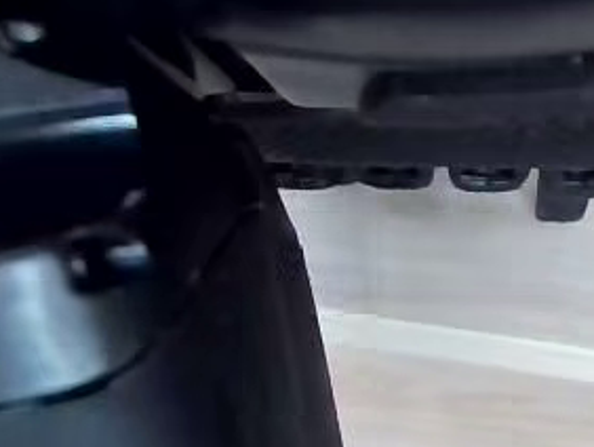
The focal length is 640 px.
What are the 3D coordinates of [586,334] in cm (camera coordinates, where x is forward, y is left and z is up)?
(14.4, -7.0, -2.6)

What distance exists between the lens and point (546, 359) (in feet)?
0.482

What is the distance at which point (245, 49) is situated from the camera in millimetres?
60

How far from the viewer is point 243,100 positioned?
75mm

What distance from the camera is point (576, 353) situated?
0.144 m

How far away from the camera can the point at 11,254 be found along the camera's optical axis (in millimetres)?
46

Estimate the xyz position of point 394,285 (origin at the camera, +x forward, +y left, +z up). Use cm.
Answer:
(15.8, -2.5, -1.6)

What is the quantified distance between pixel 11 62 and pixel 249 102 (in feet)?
0.080

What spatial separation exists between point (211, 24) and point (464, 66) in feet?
0.072

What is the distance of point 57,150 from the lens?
0.058 metres

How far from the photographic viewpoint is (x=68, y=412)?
48mm

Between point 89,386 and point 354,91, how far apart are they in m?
0.037

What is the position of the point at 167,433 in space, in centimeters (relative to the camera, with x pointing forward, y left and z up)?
(5.1, 1.0, -1.7)

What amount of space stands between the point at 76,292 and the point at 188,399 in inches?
0.50

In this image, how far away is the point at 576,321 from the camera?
0.480 feet

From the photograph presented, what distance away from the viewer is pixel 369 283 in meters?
0.159
